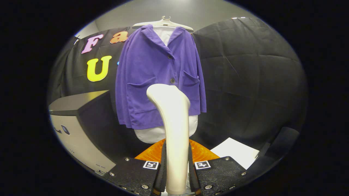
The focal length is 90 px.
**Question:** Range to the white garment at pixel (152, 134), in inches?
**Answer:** 14.8 in, roughly.

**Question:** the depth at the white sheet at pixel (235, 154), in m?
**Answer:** 0.373 m, roughly.

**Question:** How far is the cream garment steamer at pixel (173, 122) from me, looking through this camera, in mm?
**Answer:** Its depth is about 121 mm.

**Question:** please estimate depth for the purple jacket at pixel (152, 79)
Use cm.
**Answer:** Looks like 33.4 cm.

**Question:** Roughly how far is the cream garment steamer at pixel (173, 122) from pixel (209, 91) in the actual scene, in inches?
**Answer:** I get 31.6 in.

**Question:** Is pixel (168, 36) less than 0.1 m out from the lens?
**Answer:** no

